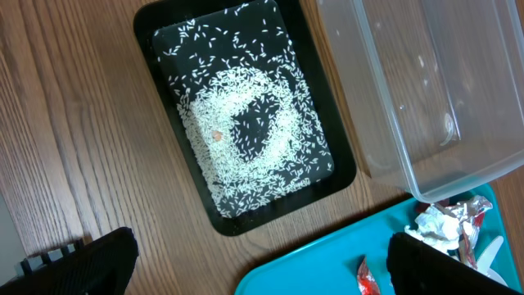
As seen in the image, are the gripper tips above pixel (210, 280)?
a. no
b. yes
b
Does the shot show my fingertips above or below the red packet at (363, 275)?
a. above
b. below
a
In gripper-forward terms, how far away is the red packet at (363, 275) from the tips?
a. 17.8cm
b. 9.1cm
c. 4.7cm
a
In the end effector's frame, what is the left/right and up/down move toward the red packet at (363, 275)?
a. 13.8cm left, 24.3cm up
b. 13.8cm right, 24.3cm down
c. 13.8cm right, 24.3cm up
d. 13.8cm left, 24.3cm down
b
